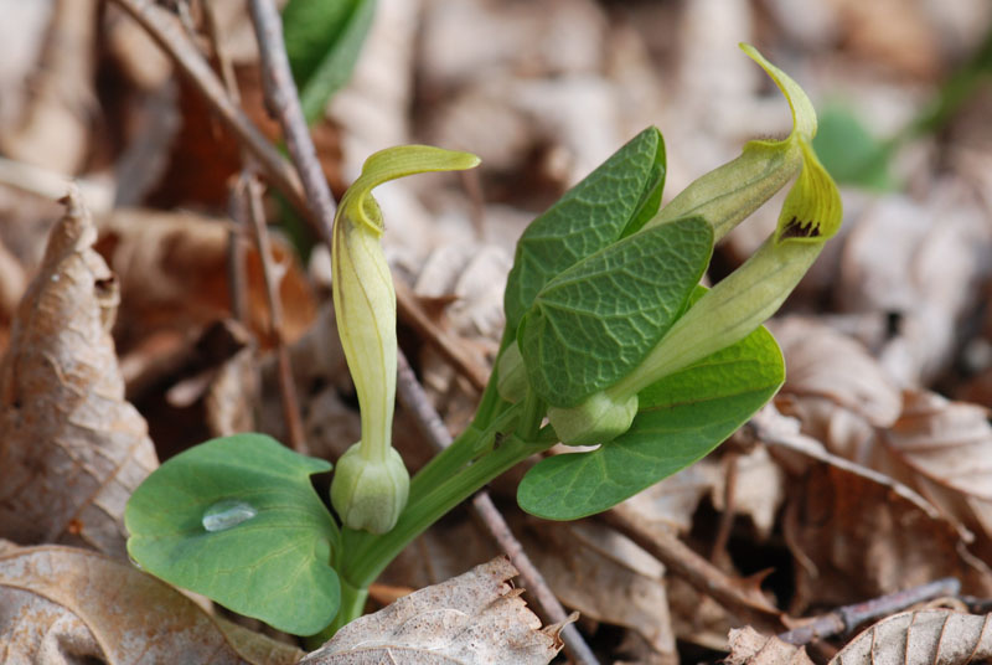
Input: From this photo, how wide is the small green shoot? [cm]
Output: 9.1 cm
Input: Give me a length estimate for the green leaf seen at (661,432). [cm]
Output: 3.4 cm
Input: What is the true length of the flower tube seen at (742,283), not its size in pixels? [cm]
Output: 4.4 cm
